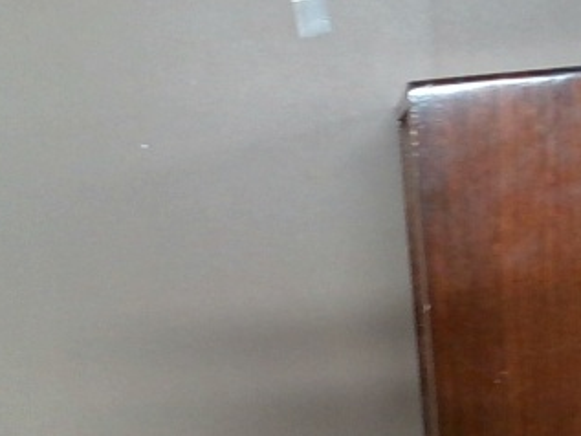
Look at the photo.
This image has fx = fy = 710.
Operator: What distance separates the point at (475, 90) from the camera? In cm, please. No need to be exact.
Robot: ~35 centimetres.
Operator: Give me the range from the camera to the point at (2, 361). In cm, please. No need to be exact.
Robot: ~61 centimetres.
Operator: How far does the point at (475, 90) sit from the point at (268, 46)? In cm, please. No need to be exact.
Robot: ~25 centimetres.
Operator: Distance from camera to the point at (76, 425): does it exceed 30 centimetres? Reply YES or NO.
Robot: YES.
